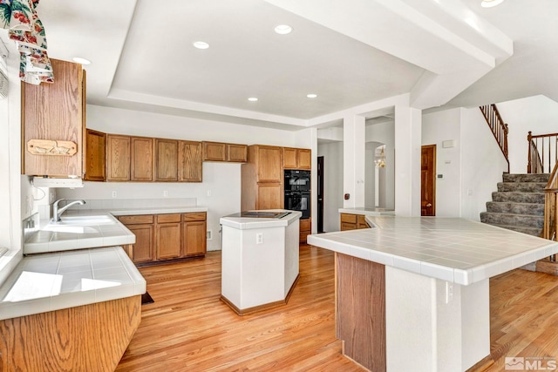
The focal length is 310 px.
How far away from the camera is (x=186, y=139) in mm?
5492

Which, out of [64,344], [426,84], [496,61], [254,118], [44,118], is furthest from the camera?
[254,118]

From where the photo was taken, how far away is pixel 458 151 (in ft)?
17.3

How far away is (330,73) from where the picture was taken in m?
3.67

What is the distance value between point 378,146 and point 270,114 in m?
2.98

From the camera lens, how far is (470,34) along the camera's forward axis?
7.95ft

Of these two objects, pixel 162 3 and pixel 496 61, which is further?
pixel 496 61

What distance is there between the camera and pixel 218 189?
5.86m

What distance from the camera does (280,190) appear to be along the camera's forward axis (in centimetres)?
600

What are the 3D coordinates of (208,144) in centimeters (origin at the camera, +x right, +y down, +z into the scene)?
(-125, -74, 543)

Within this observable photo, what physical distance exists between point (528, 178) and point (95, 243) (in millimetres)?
7427

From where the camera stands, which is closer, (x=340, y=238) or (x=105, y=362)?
(x=105, y=362)

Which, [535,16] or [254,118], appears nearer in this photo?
[535,16]

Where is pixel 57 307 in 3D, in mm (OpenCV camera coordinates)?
(-904, 493, 1245)

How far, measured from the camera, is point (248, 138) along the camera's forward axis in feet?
20.2

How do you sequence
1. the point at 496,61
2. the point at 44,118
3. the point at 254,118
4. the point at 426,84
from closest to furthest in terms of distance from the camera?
1. the point at 44,118
2. the point at 496,61
3. the point at 426,84
4. the point at 254,118

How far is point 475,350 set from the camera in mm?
2002

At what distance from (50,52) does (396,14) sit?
2.91 meters

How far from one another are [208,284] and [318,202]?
4628 mm

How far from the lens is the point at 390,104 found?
4668 millimetres

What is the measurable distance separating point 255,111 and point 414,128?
270cm

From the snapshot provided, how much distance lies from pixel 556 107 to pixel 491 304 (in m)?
5.91

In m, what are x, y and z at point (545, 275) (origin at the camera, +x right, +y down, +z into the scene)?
(3.65, 1.23, 4.19)
